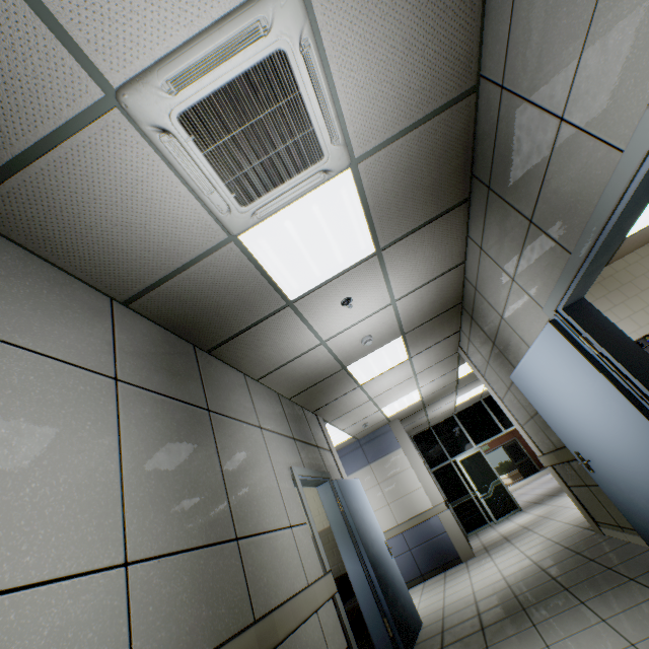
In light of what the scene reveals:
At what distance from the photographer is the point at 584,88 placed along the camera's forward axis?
160cm

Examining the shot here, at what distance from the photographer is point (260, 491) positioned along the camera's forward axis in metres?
2.86

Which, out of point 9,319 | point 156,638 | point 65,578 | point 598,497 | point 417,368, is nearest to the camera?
point 65,578

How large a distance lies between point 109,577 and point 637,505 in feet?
13.2

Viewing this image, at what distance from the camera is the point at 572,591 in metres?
3.37

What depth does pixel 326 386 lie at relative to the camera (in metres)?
5.18

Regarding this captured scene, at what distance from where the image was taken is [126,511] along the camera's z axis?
161 centimetres

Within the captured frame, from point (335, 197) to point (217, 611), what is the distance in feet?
8.93

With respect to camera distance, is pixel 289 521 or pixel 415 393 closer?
pixel 289 521

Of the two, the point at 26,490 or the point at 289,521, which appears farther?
the point at 289,521

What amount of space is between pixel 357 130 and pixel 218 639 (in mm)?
3056

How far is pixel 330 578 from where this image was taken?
10.1 feet

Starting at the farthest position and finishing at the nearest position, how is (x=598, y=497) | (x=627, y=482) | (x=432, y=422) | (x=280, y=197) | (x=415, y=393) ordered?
(x=432, y=422), (x=415, y=393), (x=598, y=497), (x=627, y=482), (x=280, y=197)

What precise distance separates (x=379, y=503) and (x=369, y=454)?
114 centimetres

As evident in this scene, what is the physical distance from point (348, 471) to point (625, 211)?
8.22m

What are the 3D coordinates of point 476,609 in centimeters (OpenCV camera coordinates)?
(194, 366, 416)

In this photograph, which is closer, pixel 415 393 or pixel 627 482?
pixel 627 482

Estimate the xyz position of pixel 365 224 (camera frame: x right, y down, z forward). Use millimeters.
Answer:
(354, -862, 2799)

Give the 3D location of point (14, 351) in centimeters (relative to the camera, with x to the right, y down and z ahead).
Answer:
(-146, 13, 153)

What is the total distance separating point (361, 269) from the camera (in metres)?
3.25

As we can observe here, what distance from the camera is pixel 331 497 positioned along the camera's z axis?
15.0 ft

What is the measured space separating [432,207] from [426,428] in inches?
398

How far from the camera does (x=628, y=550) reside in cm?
365
